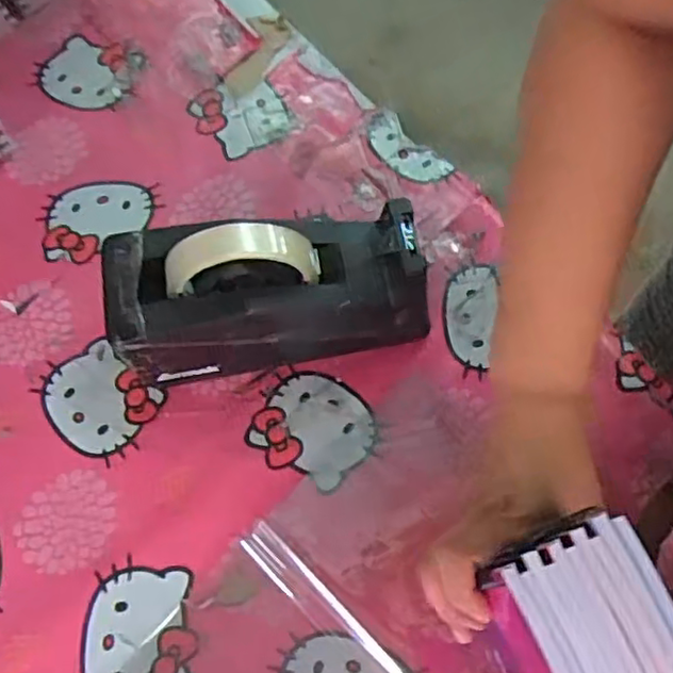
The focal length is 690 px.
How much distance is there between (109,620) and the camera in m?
0.434

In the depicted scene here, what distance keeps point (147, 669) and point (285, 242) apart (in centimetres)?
27.2

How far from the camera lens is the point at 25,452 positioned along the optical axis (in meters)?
0.477

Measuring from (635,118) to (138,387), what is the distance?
0.352m

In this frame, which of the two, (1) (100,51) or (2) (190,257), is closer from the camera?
(2) (190,257)

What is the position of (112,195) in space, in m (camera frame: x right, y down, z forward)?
(-0.176, -0.111, 0.544)

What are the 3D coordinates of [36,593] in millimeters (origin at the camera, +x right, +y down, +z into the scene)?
(-191, 164, 443)

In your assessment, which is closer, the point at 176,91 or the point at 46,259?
the point at 46,259

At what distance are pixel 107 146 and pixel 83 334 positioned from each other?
0.163 meters

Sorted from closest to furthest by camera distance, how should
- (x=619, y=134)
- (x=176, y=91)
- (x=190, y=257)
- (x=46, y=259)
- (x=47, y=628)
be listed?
1. (x=619, y=134)
2. (x=190, y=257)
3. (x=47, y=628)
4. (x=46, y=259)
5. (x=176, y=91)

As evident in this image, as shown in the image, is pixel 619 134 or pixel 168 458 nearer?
pixel 619 134

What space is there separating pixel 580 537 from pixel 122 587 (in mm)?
284

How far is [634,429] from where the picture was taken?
1.536 feet

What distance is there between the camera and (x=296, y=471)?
1.525 feet

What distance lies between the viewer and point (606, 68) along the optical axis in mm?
324

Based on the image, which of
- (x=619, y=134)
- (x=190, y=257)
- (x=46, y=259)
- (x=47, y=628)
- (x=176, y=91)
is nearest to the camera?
(x=619, y=134)

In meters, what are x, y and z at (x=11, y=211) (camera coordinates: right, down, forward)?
(-0.255, -0.098, 0.543)

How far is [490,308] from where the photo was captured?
502 millimetres

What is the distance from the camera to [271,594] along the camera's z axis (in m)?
0.439

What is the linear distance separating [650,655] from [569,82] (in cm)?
26.5

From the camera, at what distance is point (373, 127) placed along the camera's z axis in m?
0.563

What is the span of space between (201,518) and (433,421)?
16.8cm

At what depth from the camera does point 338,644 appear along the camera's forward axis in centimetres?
42.9
